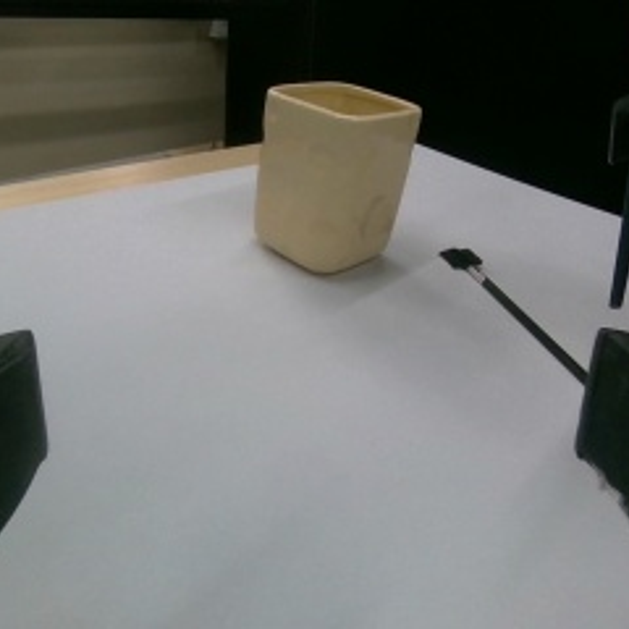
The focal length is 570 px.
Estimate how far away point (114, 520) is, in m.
0.22
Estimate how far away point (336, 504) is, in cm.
23.4
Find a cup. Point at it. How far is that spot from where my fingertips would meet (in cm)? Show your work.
Where the fingertips would meet: pixel (300, 352), depth ≈ 11.4 cm
Cup: pixel (339, 127), depth ≈ 33.4 cm
Ahead = object depth - fingertip depth = 33.4 - 11.4 = 22.0 cm
Right of the fingertips ≈ 4.1 cm
Down from the fingertips ≈ -11.8 cm
Distance = √(ahead² + right² + down²) = √(22.0² + 4.1² + (-11.8)²) = 25.3 cm
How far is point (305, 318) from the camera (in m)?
0.35
